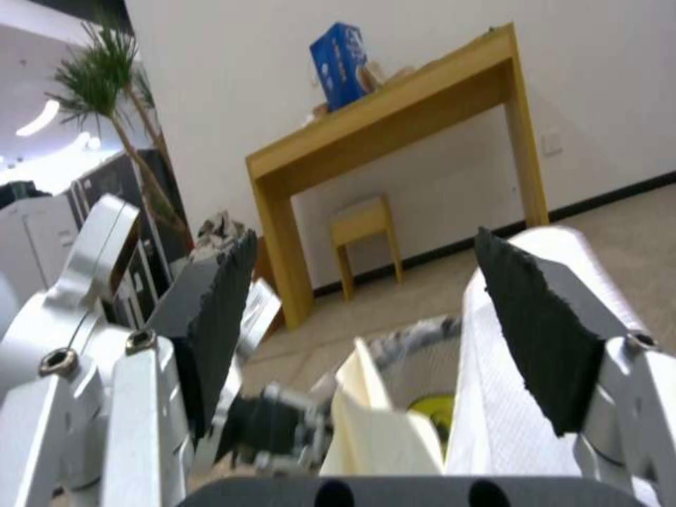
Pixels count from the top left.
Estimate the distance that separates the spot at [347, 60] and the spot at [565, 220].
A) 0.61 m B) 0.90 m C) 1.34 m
C) 1.34 m

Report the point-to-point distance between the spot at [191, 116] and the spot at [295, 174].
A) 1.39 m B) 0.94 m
B) 0.94 m

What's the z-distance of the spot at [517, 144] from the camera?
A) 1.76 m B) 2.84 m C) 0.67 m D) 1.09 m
A) 1.76 m

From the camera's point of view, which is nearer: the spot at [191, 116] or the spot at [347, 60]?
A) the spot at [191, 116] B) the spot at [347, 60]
B) the spot at [347, 60]

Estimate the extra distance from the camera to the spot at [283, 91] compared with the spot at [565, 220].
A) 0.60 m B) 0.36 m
B) 0.36 m

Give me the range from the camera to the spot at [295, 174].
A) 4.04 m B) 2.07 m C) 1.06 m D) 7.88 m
B) 2.07 m

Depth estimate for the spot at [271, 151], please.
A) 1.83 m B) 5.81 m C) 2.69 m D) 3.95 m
A) 1.83 m

